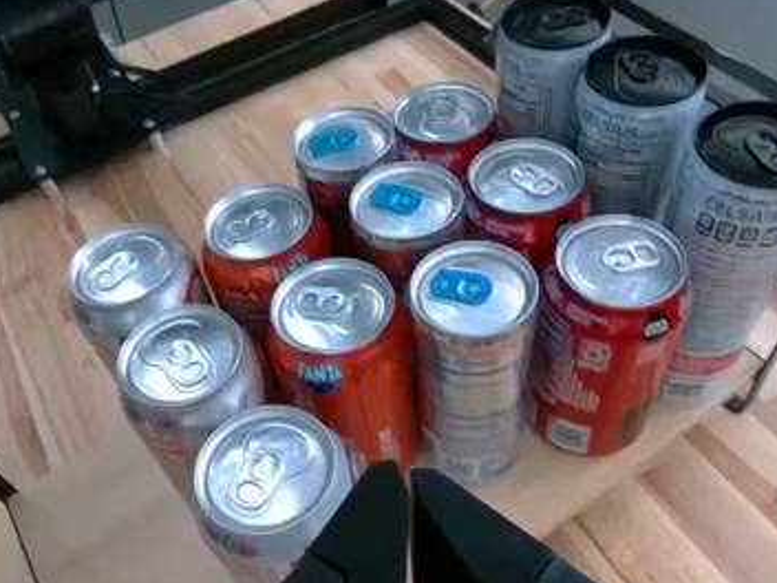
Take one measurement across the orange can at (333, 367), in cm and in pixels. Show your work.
True size ≈ 5.8 cm
Endpoints: (278, 370), (410, 364)
Size in pixels = sqrt((410 - 278)^2 + (370 - 364)^2) = 132 px
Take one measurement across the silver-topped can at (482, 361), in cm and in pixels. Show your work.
True size ≈ 4.7 cm
Endpoints: (418, 361), (528, 361)
Size in pixels = 528 - 418 = 110 px
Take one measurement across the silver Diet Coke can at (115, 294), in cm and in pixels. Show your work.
True size ≈ 6.1 cm
Endpoints: (78, 321), (184, 246)
Size in pixels = sqrt((184 - 78)^2 + (321 - 246)^2) = 130 px
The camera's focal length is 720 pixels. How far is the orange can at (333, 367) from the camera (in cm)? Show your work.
Distance from the camera = focal length * true size / size in pixels = 720 * 5.8 / 132 = 31.6 cm
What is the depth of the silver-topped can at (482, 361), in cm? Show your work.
Distance from the camera = focal length * true size / size in pixels = 720 * 4.7 / 110 = 30.8 cm
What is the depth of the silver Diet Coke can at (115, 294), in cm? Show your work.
Distance from the camera = focal length * true size / size in pixels = 720 * 6.1 / 130 = 33.8 cm
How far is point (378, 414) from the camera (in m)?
0.329
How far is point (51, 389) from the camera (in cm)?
52.0
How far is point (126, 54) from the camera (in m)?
0.785
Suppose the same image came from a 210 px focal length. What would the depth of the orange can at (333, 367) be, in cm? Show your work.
Distance from the camera = focal length * true size / size in pixels = 210 * 5.8 / 132 = 9.2 cm
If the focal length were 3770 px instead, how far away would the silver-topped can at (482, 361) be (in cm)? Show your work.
Distance from the camera = focal length * true size / size in pixels = 3770 * 4.7 / 110 = 161.1 cm
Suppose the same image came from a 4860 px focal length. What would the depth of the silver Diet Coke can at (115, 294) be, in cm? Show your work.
Distance from the camera = focal length * true size / size in pixels = 4860 * 6.1 / 130 = 228.0 cm
